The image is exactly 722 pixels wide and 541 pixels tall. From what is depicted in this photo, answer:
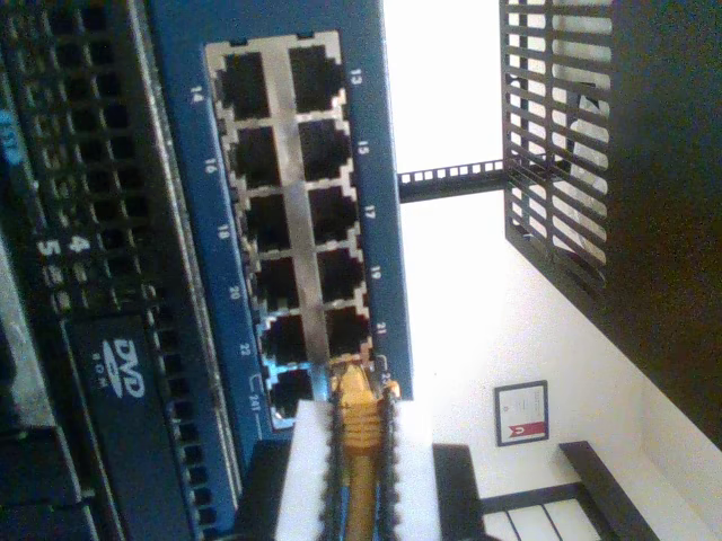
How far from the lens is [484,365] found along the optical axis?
14.466 ft

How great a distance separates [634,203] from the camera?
0.367 m

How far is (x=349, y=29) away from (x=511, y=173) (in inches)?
18.65

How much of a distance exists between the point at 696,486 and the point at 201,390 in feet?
14.497

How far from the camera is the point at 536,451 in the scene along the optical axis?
474.7 cm

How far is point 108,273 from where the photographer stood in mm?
132

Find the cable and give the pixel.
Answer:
(358, 433)

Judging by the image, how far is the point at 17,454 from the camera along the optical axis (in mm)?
142

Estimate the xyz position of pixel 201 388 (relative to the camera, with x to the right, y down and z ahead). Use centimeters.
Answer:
(-3.5, 2.5, 14.5)

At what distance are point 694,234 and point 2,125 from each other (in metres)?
0.291

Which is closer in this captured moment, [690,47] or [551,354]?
[690,47]

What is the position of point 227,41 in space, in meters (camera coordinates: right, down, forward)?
(-0.027, -0.043, 0.130)

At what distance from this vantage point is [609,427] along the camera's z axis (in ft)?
15.463

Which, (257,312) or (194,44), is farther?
(257,312)

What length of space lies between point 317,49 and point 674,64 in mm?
235

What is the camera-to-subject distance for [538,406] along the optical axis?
15.153 ft

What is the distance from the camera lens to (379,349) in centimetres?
15.9

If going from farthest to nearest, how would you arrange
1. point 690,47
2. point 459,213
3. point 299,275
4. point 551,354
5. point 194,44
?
point 551,354 > point 459,213 > point 690,47 > point 299,275 > point 194,44
